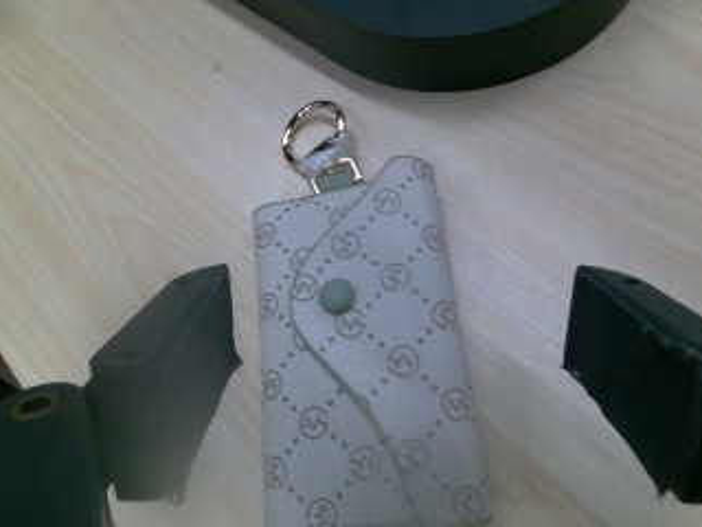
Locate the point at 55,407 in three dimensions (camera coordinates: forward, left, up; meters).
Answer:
(0.061, 0.038, -0.019)

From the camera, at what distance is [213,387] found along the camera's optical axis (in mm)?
87

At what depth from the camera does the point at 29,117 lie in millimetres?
236

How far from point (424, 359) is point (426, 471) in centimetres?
2.8

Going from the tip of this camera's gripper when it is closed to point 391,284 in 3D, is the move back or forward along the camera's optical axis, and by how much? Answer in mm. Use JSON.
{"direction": "forward", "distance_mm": 26}

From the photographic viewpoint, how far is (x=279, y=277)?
0.501 ft

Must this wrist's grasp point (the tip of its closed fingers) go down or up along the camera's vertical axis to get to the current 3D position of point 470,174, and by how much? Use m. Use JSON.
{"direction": "up", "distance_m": 0.038}

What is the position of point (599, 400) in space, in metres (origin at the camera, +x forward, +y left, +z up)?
(0.087, -0.046, -0.025)

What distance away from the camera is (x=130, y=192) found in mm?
206

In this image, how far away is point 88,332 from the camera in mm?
189

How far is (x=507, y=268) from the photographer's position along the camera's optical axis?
0.158 meters

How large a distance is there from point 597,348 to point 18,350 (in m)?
0.210

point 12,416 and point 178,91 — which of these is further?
point 178,91

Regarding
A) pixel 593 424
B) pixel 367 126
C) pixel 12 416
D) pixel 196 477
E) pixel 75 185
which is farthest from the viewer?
pixel 75 185

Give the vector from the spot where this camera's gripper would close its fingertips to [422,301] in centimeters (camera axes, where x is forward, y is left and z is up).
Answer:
(2.4, -1.0, -0.5)

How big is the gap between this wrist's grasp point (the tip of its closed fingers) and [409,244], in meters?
0.033

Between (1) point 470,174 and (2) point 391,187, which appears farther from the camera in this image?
(1) point 470,174

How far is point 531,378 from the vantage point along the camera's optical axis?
0.146 metres

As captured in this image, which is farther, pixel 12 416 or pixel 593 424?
pixel 593 424

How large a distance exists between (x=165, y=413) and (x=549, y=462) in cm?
11.6

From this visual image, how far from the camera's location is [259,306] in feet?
0.510

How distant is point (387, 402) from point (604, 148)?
0.376ft

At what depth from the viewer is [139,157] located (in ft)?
0.690

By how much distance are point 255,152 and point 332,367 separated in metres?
0.104

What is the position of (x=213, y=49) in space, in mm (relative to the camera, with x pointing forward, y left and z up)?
(220, 63, 99)

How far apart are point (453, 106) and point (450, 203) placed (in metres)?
0.040

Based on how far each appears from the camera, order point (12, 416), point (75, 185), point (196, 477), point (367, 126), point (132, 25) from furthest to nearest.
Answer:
point (132, 25) → point (75, 185) → point (367, 126) → point (196, 477) → point (12, 416)
